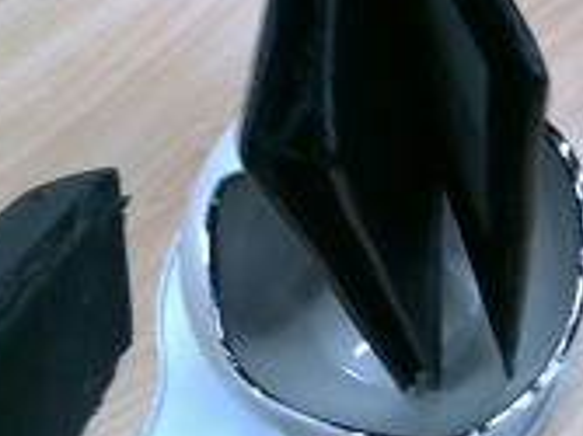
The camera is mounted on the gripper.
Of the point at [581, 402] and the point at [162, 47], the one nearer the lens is the point at [581, 402].
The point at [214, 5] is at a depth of 405 mm.
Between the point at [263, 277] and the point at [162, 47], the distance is 170 mm.
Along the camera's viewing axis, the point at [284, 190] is 119 mm out.
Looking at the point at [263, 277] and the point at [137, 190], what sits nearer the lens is the point at [263, 277].
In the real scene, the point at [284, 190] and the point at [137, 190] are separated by 252 mm, point to point.
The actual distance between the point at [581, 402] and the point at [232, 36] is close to 243 mm.
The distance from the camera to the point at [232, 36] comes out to 394 mm.
